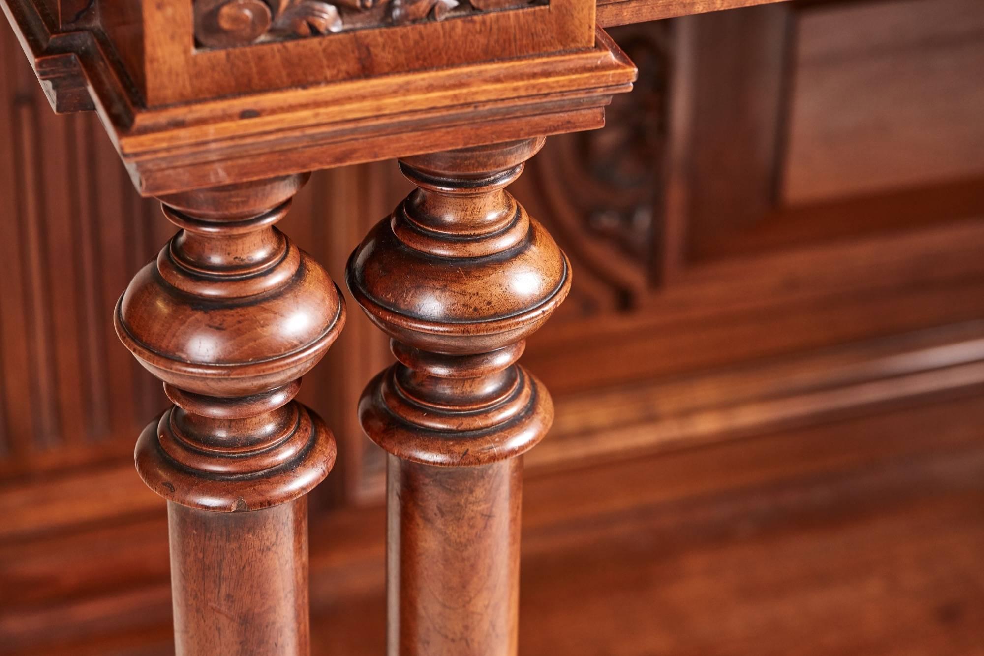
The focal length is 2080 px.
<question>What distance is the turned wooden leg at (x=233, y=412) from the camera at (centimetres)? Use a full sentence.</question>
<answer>The range from the camera to the turned wooden leg at (x=233, y=412) is 68.7 cm.</answer>
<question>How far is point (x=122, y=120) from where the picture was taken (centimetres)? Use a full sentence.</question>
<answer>The photo places point (x=122, y=120) at a depth of 61.8 cm.</answer>
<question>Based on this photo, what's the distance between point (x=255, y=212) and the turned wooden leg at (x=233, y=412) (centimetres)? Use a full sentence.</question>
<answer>Point (x=255, y=212) and the turned wooden leg at (x=233, y=412) are 7.2 cm apart.</answer>
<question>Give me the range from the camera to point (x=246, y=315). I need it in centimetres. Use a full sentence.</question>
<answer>The distance from the camera to point (x=246, y=315) is 66.6 cm.</answer>
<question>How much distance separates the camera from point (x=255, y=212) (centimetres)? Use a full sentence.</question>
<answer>Point (x=255, y=212) appears at a camera distance of 65.6 cm.</answer>
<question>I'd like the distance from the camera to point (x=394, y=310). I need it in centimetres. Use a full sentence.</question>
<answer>From the lens, point (x=394, y=310) is about 70.1 cm away.</answer>
